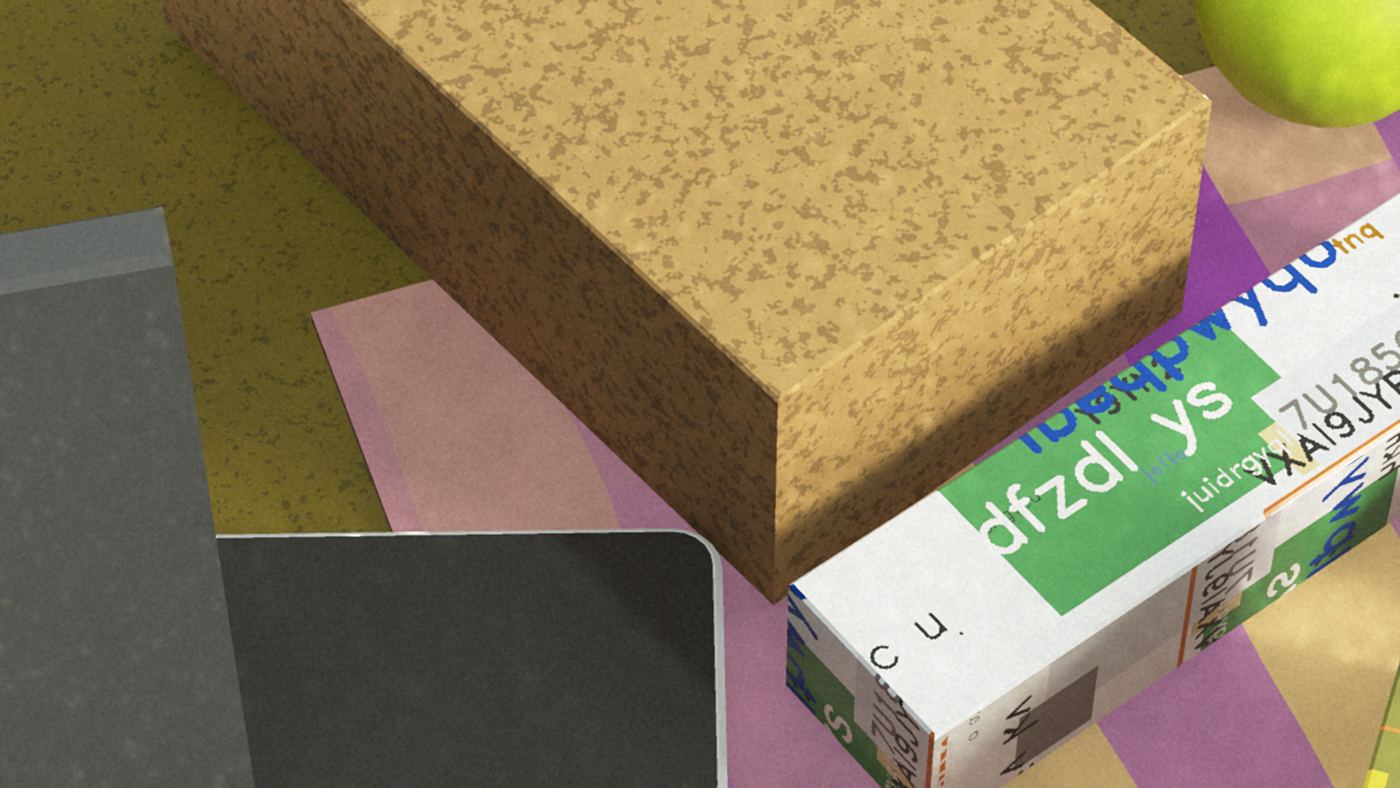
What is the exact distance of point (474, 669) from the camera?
920mm

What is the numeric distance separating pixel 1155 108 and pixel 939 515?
0.323ft

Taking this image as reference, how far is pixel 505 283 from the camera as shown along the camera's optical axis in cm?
95.9

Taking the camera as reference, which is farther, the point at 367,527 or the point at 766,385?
the point at 367,527

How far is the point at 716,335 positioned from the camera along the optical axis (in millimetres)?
890

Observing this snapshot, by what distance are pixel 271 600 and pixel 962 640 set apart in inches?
5.88

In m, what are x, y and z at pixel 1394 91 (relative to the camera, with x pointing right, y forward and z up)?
(0.155, 0.989, 0.068)

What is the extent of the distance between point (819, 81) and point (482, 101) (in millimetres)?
71

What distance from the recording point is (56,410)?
0.471m

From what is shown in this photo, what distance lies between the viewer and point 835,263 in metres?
0.901

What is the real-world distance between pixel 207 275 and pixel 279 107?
4.3 cm

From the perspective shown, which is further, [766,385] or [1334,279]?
[1334,279]

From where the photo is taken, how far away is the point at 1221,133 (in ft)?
3.339

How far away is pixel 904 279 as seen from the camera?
89.9cm

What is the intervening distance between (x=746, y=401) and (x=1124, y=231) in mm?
100

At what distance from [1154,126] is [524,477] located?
6.17 inches

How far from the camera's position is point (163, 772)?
53.2 centimetres

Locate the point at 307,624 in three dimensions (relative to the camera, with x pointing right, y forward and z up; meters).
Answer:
(-0.082, 0.927, -0.048)

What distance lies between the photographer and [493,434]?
96.7 centimetres

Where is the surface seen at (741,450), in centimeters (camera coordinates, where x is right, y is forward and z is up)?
(0.9, 90.8, -1.2)
